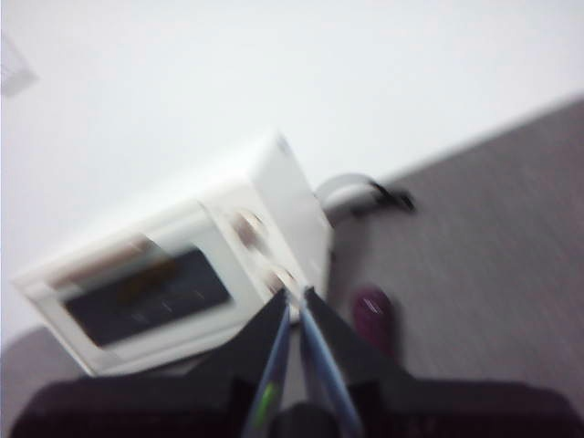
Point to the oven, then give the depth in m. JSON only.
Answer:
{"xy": [183, 275], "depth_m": 0.487}

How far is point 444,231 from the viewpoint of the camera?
22.35 inches

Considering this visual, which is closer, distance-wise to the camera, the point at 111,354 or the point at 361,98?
the point at 111,354

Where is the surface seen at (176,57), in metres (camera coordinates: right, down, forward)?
(-0.221, -0.288, 0.745)

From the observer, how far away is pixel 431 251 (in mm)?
540

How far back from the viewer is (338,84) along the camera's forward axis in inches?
29.76

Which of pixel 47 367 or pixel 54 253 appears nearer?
pixel 54 253

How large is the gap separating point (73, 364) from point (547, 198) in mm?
793

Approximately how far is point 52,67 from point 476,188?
77.0cm

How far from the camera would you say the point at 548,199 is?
0.52 metres

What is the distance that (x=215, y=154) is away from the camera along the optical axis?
821 millimetres

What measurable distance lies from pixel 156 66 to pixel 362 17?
0.38 meters

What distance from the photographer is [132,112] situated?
2.589ft

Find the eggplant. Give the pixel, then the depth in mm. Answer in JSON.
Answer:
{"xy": [373, 315], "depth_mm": 415}

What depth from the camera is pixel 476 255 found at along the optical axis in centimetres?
48.8

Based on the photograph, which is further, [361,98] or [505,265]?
[361,98]

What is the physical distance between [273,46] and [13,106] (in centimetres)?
51.4

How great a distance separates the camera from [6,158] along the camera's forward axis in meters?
0.84

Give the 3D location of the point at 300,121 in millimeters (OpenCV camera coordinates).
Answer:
(3, -184, 789)
